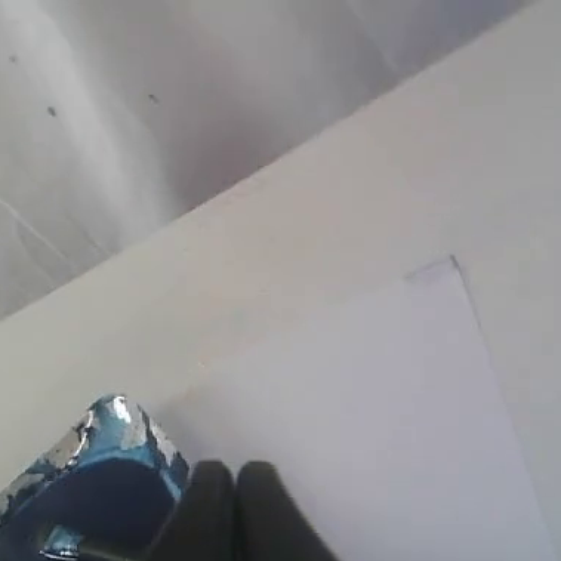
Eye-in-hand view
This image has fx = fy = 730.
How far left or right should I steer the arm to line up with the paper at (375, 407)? Right 3.5 in.
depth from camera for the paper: About 16.4 in.
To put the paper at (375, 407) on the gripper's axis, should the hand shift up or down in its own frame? Down.
